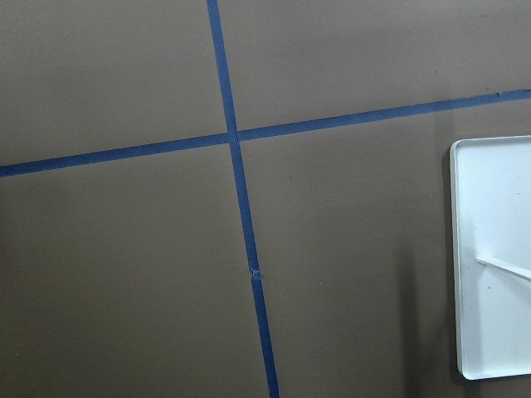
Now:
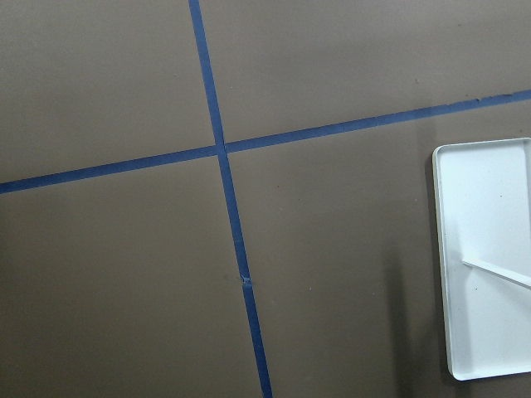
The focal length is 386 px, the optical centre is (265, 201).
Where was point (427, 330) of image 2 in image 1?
[438, 328]
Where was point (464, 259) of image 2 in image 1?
[478, 257]
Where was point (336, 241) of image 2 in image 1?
[348, 235]
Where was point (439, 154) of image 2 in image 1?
[457, 149]
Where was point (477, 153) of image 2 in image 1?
[496, 149]
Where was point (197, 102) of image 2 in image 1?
[210, 87]
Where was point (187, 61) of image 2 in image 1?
[200, 44]
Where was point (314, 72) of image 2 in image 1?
[331, 60]
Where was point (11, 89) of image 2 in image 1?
[15, 68]
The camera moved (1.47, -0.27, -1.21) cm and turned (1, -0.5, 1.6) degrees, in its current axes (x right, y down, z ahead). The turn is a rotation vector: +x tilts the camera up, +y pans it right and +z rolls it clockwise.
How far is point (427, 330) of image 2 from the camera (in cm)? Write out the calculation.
Same point in image 1: (438, 328)
Lens distortion: small
With the camera's turn undone = (438, 328) rotated by (-1, 0.5, -1.6) degrees = (447, 331)
Disparity in x = 447 - 427 = 20 px
Pixels from centre = 447 - 265 = 182 px
Depth = (focal length × move right - pixels from centre × move ahead) / disparity = (386 × 1.47 - 182 × (-1.21)) / 20 = (567.42 - (-220.22)) / 20 = 787.64 / 20 = 39.4 cm
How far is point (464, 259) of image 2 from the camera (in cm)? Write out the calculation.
Same point in image 1: (478, 257)
Lens distortion: small
With the camera's turn undone = (478, 257) rotated by (-1, 0.5, -1.6) degrees = (485, 258)
Disparity in x = 485 - 464 = 21 px
Pixels from centre = 485 - 265 = 220 px
Depth = (focal length × move right - pixels from centre × move ahead) / disparity = (386 × 1.47 - 220 × (-1.21)) / 21 = (567.42 - (-266.2)) / 21 = 833.62 / 21 = 39.7 cm
